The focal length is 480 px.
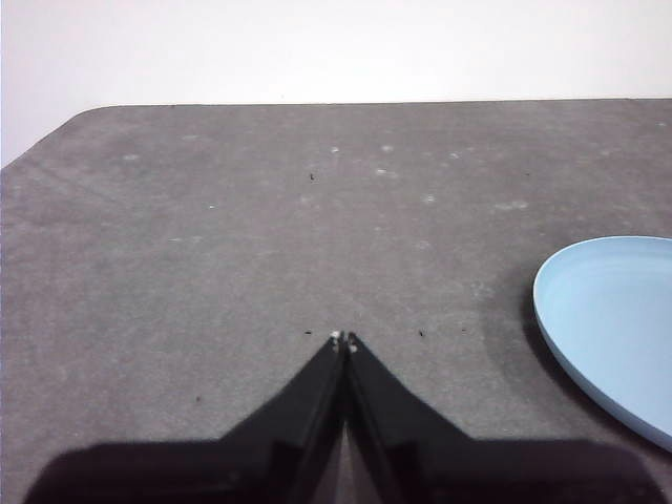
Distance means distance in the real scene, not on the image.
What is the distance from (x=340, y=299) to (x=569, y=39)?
62.4cm

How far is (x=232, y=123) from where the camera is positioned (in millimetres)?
666

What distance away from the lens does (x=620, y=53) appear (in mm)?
736

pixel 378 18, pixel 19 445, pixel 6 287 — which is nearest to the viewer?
pixel 19 445

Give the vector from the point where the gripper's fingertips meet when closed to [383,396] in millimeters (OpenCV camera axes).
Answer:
(8, 1, -39)

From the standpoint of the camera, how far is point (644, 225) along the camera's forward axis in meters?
0.43

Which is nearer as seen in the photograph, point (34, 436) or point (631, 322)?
point (34, 436)

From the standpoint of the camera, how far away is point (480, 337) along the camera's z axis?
1.008 ft

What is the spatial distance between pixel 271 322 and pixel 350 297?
0.06 m

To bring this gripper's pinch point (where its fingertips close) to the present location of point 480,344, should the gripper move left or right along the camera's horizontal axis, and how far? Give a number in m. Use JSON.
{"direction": "right", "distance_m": 0.086}

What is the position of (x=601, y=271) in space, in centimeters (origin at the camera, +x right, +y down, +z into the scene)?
(18.9, 1.4, 35.2)

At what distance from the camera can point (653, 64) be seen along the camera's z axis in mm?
748

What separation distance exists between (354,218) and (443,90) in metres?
0.41

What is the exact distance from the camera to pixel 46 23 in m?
0.67

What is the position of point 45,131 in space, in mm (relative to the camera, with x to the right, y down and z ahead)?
(-468, -190, 751)

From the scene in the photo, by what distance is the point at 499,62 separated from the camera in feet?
2.41

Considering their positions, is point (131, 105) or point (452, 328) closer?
point (452, 328)

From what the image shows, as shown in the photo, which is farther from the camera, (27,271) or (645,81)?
(645,81)

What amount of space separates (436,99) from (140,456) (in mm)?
773

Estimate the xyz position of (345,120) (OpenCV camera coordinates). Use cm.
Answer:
(0.3, -19.0, 68.1)

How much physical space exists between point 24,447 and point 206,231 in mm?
217

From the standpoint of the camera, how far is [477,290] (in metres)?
0.35

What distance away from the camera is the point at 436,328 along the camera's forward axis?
31.5 cm

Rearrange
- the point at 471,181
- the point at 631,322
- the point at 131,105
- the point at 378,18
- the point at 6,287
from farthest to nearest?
the point at 131,105, the point at 378,18, the point at 471,181, the point at 6,287, the point at 631,322

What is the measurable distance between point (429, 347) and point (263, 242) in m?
0.17

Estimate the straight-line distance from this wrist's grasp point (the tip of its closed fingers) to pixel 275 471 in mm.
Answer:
76

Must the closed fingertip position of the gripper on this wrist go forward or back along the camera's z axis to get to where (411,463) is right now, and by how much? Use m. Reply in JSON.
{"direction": "back", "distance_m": 0.075}
